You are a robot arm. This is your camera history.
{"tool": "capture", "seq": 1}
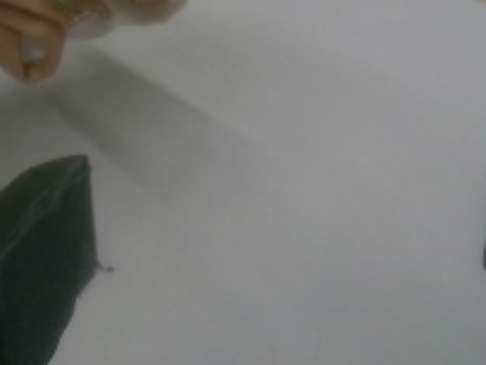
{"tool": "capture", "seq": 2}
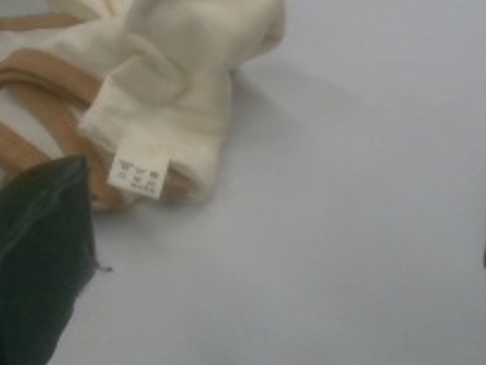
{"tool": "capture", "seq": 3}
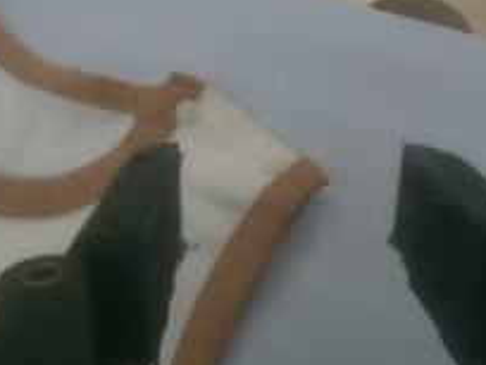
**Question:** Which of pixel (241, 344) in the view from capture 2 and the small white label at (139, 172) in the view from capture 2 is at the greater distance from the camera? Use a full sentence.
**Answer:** Comparing pixel (241, 344) in the view from capture 2 with the small white label at (139, 172) in the view from capture 2, the object at greater depth is the small white label at (139, 172) in the view from capture 2.

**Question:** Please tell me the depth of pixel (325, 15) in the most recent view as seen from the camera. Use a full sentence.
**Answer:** The camera sees pixel (325, 15) in the most recent view at a depth of 0.205m.

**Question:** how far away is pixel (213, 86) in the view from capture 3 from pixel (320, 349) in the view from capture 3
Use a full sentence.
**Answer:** The actual distance between pixel (320, 349) in the view from capture 3 and pixel (213, 86) in the view from capture 3 is close to 0.098m.

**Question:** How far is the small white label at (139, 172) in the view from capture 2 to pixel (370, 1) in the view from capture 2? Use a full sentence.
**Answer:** The 3D distance between the small white label at (139, 172) in the view from capture 2 and pixel (370, 1) in the view from capture 2 comes to 0.231m.

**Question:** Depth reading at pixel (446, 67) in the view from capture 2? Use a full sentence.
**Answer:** The estimated depth of pixel (446, 67) in the view from capture 2 from the camera is 0.291m.

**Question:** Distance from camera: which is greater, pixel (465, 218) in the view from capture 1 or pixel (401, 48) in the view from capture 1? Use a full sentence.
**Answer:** Between pixel (465, 218) in the view from capture 1 and pixel (401, 48) in the view from capture 1, the greater distance from the camera belongs to pixel (401, 48) in the view from capture 1.

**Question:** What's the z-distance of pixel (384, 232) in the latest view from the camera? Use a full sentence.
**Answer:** The scene depth at pixel (384, 232) in the latest view is 0.161m.

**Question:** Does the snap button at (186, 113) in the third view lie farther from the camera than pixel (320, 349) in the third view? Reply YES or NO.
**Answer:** YES

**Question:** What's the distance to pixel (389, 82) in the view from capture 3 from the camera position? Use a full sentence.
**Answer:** The photo places pixel (389, 82) in the view from capture 3 at a depth of 0.188m.

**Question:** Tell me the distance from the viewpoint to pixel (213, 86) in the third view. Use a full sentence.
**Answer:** The scene depth at pixel (213, 86) in the third view is 0.190m.

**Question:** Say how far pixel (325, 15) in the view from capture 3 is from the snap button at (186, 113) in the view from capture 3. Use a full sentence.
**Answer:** Pixel (325, 15) in the view from capture 3 and the snap button at (186, 113) in the view from capture 3 sit about 0.073m from each other.

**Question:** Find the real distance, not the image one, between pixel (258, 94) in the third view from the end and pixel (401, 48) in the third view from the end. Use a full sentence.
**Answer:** Going straight from pixel (258, 94) in the third view from the end to pixel (401, 48) in the third view from the end covers 0.115m.

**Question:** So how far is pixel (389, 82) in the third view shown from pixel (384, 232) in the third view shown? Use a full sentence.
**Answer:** The distance from pixel (389, 82) in the third view shown to pixel (384, 232) in the third view shown is 0.060m.

